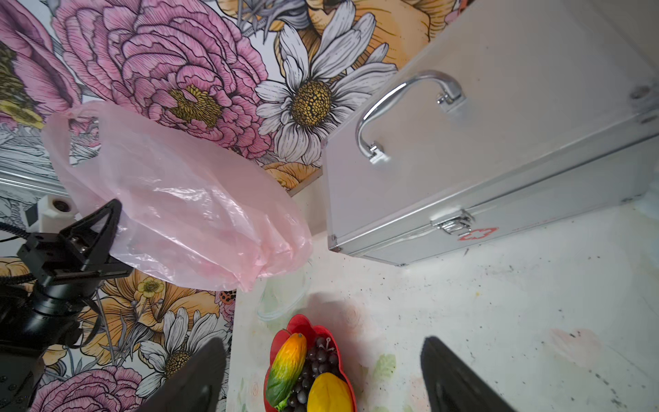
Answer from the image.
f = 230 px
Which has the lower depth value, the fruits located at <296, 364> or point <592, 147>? point <592, 147>
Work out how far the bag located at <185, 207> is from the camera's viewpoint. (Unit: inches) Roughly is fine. 13 in
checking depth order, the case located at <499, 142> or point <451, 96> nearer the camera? the case located at <499, 142>
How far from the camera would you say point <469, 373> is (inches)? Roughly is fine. 3 in
